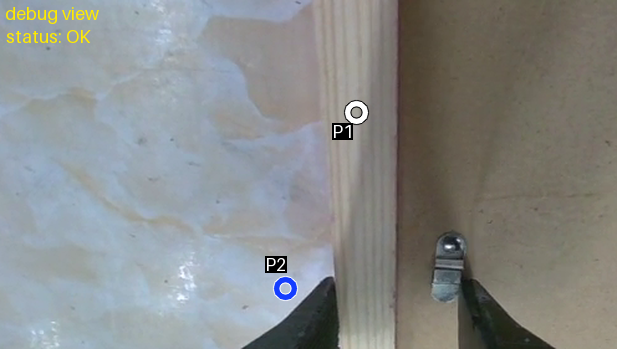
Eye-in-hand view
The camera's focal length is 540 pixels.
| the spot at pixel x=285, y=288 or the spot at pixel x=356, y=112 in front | spot at pixel x=356, y=112 |
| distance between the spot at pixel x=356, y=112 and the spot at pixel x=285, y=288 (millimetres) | 65 |
